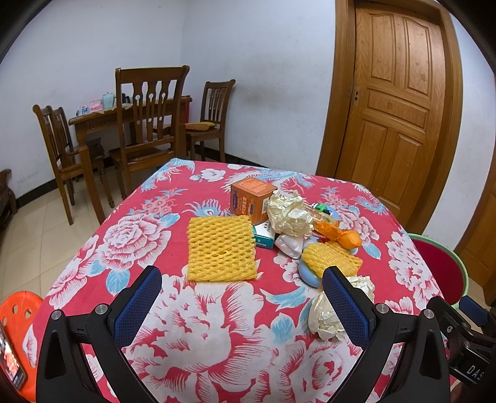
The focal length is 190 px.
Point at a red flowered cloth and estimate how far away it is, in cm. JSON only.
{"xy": [209, 342], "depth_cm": 13.9}
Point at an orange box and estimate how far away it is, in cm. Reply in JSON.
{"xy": [250, 193], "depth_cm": 23.5}
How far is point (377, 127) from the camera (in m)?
1.120
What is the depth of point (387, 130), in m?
1.063
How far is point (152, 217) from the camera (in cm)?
28.1
